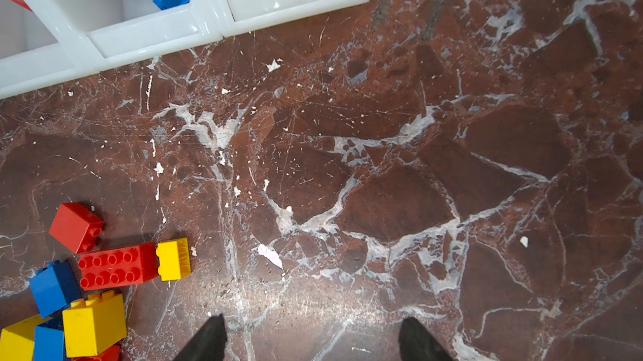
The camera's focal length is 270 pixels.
Operator: Which half of the photo would you search to find the blue brick @ (x=55, y=288), right or left?
A) left
B) right
Robot: A)
Operator: If the blue brick @ (x=55, y=288) tows the small yellow brick @ (x=172, y=250) behind it, which way is the pair heading in the image, right or left?
A) right
B) left
Robot: B)
Operator: Suppose a haze effect is added that grows stronger toward the bottom of the picture; which of the small yellow brick @ (x=172, y=250) or the small yellow lego @ (x=95, y=317) looks hazier?
A) the small yellow brick
B) the small yellow lego
Robot: B)
